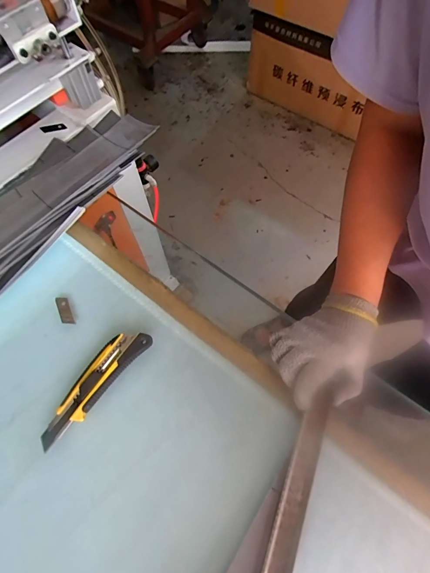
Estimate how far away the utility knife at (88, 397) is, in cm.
39.1
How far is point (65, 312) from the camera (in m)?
0.437
